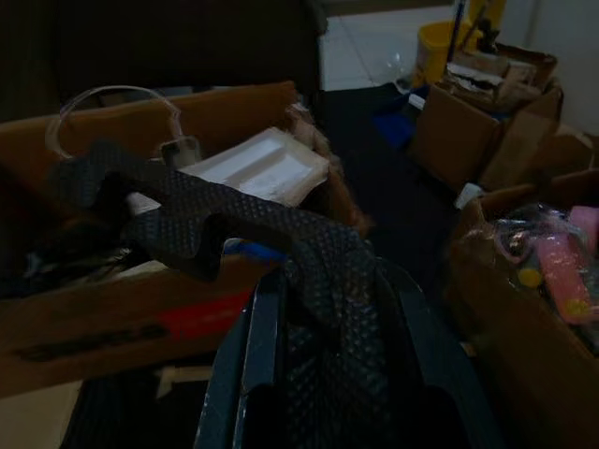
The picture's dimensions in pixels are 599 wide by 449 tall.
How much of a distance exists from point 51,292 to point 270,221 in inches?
12.53

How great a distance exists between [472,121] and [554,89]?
0.220 metres

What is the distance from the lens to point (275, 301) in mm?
81

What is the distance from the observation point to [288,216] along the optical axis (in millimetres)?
110

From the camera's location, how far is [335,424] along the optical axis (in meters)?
0.073

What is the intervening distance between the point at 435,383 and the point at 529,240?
59.7cm

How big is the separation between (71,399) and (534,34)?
61.95 inches

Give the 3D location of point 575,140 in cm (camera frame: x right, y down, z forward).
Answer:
(61.9, -17.8, 86.3)

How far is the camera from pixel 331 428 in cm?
7.3

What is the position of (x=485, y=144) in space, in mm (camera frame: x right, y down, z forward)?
(481, -196, 999)

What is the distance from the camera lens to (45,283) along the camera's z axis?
0.453 meters

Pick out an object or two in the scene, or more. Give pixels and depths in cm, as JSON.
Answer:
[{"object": "dark strip", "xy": [188, 225], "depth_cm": 11.8}]

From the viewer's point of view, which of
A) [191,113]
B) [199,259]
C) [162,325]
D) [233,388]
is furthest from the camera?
[191,113]

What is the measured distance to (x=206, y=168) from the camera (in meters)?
0.436

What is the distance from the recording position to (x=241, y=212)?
0.115 m

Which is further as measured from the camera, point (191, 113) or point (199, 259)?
point (191, 113)

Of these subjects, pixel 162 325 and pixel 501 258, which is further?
pixel 501 258

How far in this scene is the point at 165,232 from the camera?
12.0cm
